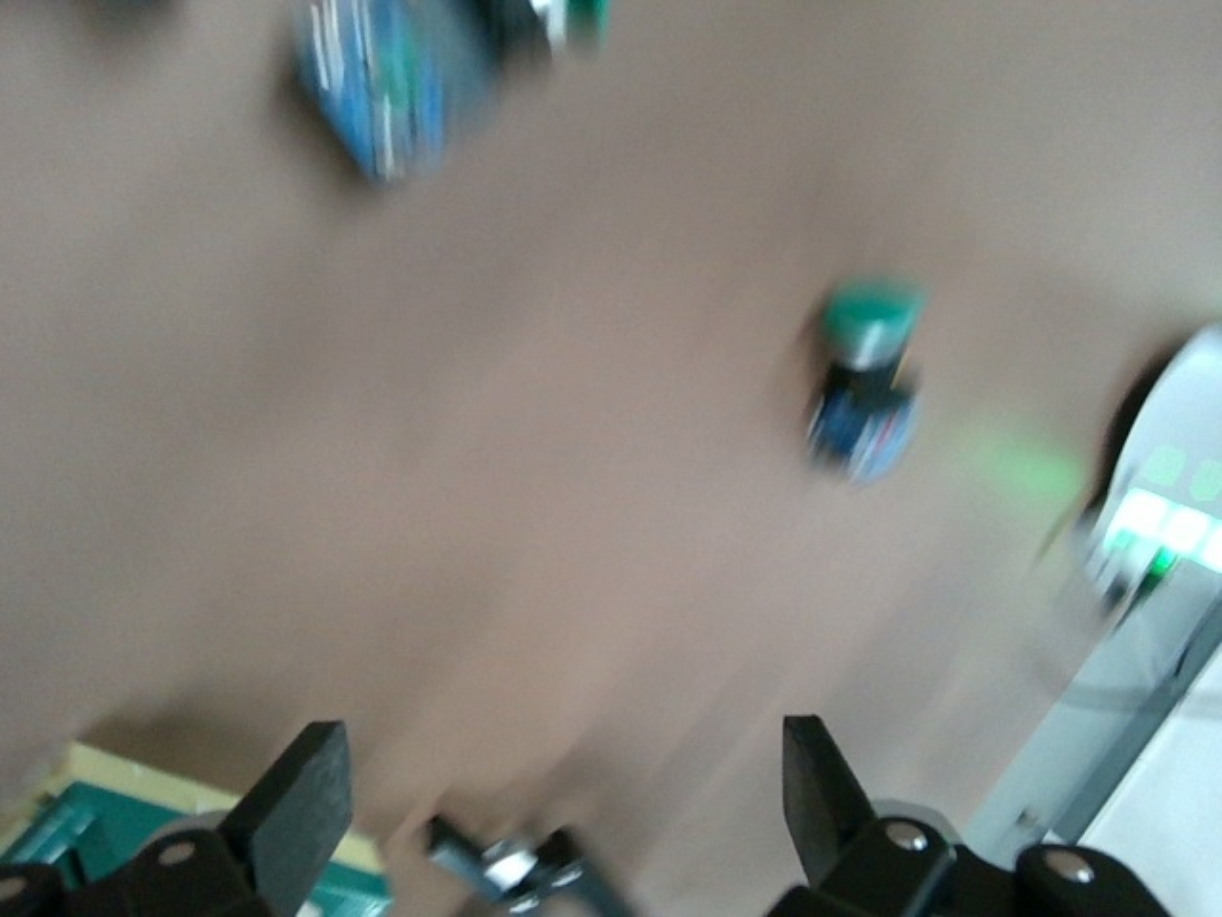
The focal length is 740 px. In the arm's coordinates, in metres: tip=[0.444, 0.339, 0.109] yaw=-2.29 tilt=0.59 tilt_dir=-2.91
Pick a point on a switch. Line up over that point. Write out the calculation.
Switch: pixel (67, 831)
Spot straight below the gripper: (422, 518)
Gap right in the picture: about -0.115 m
Gap up in the picture: about -0.053 m
Picture right, in the arm's axes = (cos(yaw), sin(yaw)) = (cos(-2.29), sin(-2.29)) = (-0.659, -0.752)
Picture up, in the arm's axes = (-sin(yaw), cos(yaw)) = (0.752, -0.659)
Move = gap right * picture right + gap up * picture up = -0.115 * (-0.659, -0.752) + (-0.053) * (0.752, -0.659) = (0.036, 0.121) m
New position = tip + move = (0.444, 0.339) + (0.036, 0.121) = (0.480, 0.460) m
Distance to move = sqrt(0.036^2 + 0.121^2) = 0.126 m
Lined up to begin with (within 0.02 m)? 0.126 >= 0.02, so no
